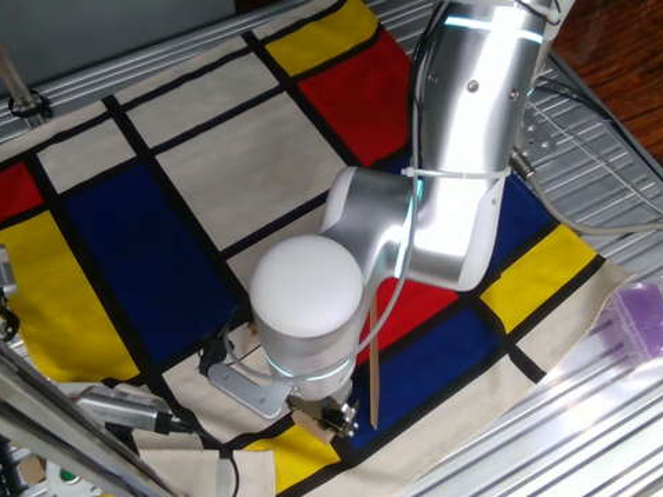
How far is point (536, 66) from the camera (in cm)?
102.1
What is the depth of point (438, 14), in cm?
55.7
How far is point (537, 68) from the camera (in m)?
1.029
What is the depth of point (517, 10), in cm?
52.6
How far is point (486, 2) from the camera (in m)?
0.524
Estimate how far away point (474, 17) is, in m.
0.530
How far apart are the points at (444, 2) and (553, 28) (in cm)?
46.6
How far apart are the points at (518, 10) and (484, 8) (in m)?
0.029
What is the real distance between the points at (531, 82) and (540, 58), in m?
0.053
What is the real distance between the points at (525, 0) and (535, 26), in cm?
2.5
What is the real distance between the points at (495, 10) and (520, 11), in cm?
2.1
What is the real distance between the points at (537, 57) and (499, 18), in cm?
51.8
